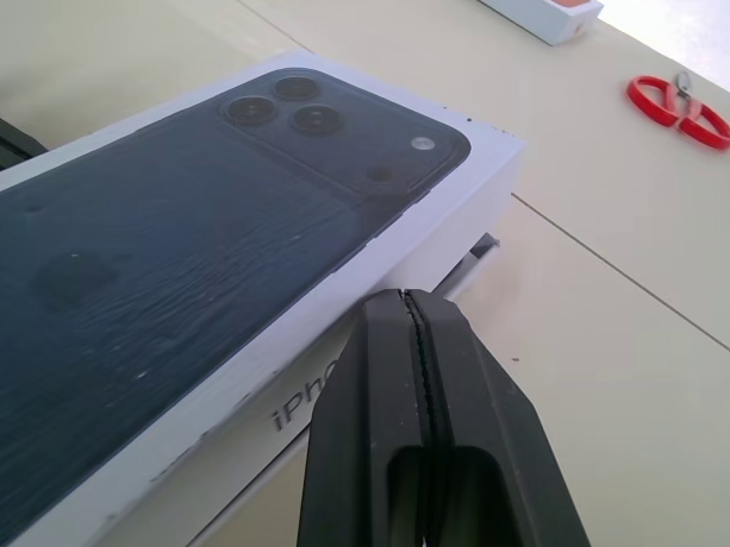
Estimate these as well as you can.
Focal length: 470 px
| the spot at pixel (26, 533) camera distance | 6.4cm |
| distance from camera to the spot at pixel (260, 188) | 11.5cm |
| the spot at pixel (374, 211) camera depth | 11.1cm |
| lens-to-spot at pixel (248, 90) distance | 14.6cm |
| measured depth of the spot at pixel (180, 314) | 8.8cm |
| distance from camera to the spot at pixel (16, 236) | 10.0cm |
| the spot at pixel (379, 176) distance from lens | 12.1cm |
| the spot at pixel (16, 236) ↔ the spot at pixel (374, 211) distance | 7.8cm |
